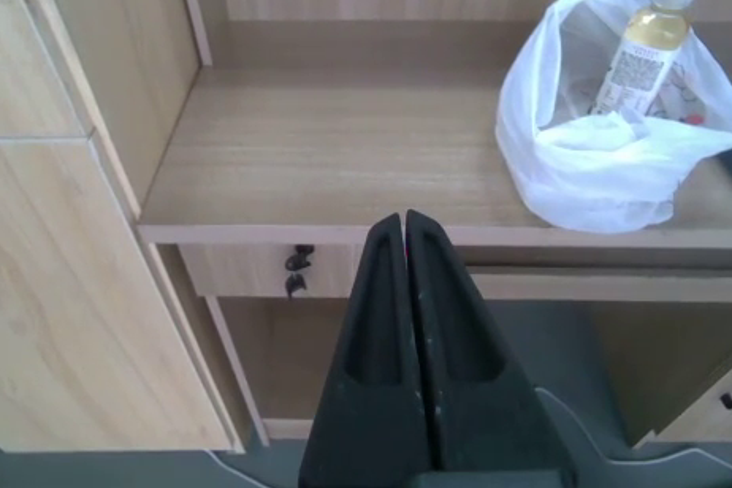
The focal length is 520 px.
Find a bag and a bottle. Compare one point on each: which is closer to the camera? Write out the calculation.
Bag: at (599, 165), depth ≈ 44.4 cm
Bottle: at (656, 32), depth ≈ 50.3 cm
Compare the depths: 44.4 < 50.3
Answer: bag
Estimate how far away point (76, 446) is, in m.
0.89
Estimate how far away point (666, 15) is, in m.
0.50
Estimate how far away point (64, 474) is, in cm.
94.4
